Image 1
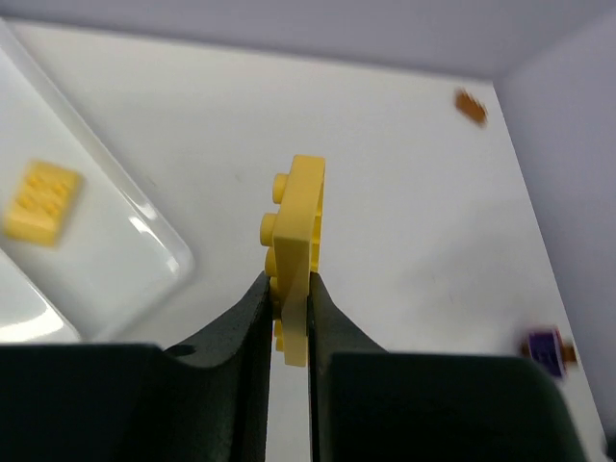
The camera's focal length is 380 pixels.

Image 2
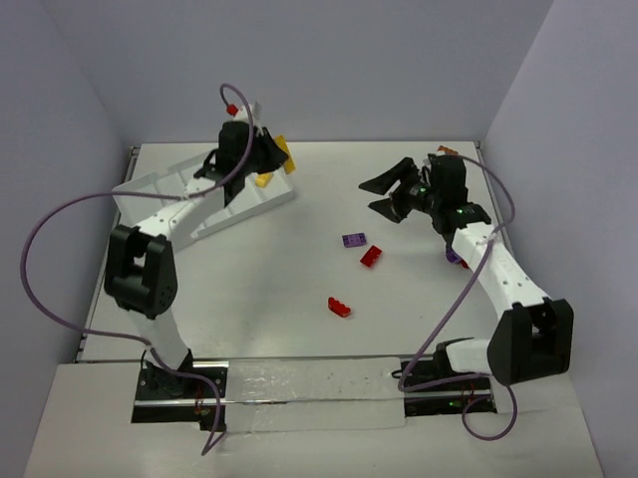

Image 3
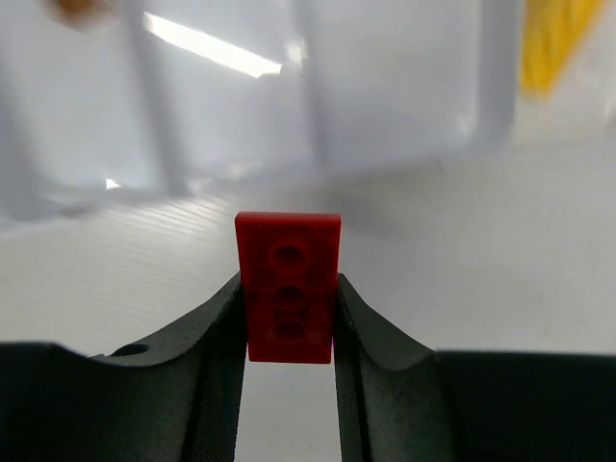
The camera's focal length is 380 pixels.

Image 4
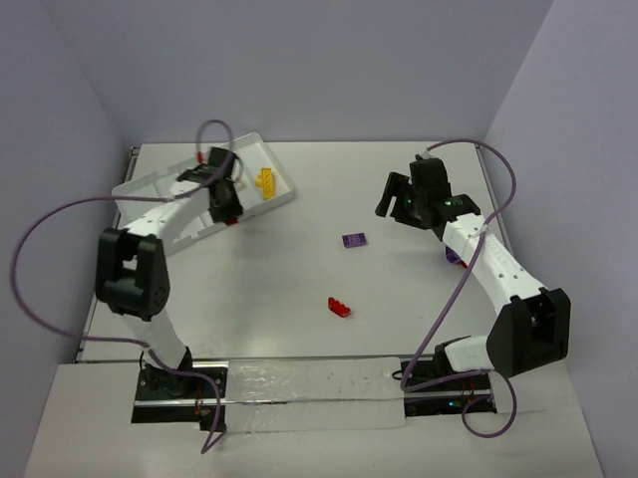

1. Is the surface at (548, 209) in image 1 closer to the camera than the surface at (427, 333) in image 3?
No.
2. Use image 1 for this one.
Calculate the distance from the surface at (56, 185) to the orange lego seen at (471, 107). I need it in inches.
22.4
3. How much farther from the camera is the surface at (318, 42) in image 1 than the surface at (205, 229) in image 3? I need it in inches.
7.8
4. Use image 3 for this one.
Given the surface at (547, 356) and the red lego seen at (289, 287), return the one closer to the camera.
surface at (547, 356)
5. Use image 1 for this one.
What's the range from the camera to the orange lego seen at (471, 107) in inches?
23.3
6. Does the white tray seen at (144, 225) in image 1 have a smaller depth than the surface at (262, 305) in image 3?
No.
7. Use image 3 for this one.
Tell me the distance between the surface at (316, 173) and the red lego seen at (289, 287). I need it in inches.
4.1
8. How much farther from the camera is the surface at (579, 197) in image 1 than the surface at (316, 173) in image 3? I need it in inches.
15.7
